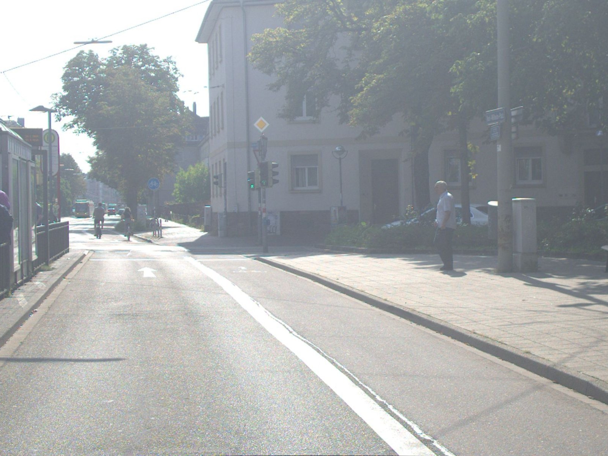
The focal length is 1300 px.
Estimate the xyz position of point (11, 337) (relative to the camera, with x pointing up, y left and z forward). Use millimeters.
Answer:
(-1163, 3136, 13970)

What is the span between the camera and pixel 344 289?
75.7 feet

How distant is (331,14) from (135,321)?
33.6 metres

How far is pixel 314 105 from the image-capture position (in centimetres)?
5643

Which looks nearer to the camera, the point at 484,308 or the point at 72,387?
the point at 72,387

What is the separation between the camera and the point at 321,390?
10.7 meters

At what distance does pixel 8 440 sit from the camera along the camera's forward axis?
8.53 m

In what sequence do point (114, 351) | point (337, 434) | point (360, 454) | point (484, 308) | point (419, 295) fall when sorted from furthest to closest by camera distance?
point (419, 295), point (484, 308), point (114, 351), point (337, 434), point (360, 454)

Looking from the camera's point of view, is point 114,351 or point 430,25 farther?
point 430,25

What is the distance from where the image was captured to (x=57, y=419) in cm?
942

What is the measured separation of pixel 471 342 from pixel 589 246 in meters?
13.0

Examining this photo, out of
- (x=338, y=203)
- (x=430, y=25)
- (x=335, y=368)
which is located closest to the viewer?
(x=335, y=368)

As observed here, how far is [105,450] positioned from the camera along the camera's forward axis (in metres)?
8.11

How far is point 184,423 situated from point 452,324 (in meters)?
6.97

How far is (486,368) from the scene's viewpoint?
12.2 metres

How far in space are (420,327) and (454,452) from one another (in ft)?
26.2

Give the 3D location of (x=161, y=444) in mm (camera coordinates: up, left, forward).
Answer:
(-1379, 916, 8367)

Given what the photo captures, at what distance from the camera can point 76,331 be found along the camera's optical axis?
50.9ft

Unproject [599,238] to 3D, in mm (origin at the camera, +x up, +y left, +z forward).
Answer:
(-207, -6083, 26824)

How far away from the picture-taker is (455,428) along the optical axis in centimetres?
904

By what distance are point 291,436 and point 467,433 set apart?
1210mm

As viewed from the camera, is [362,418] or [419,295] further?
[419,295]

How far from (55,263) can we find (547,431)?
20404mm
